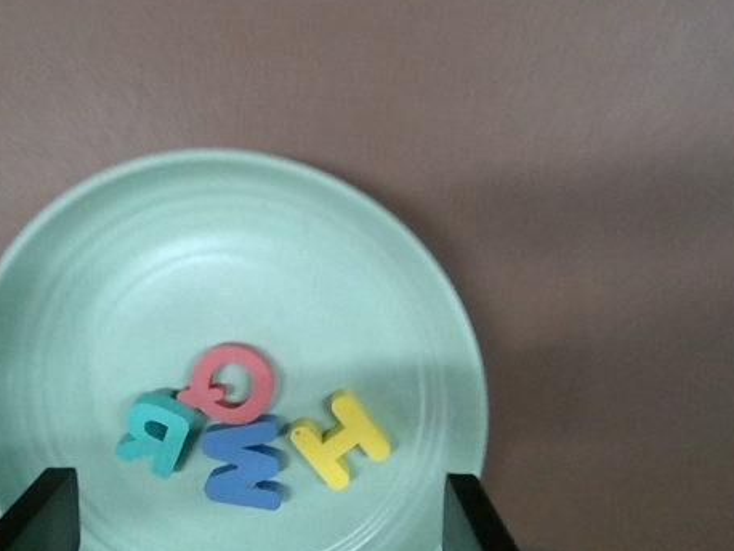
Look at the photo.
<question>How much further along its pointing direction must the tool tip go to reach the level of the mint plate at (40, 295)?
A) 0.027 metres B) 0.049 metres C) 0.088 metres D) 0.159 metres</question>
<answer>C</answer>
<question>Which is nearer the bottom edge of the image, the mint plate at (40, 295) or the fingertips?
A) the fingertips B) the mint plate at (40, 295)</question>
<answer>A</answer>
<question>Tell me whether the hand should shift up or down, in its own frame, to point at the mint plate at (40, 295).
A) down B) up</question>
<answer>B</answer>
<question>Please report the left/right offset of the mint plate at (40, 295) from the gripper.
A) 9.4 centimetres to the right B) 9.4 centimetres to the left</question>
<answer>B</answer>
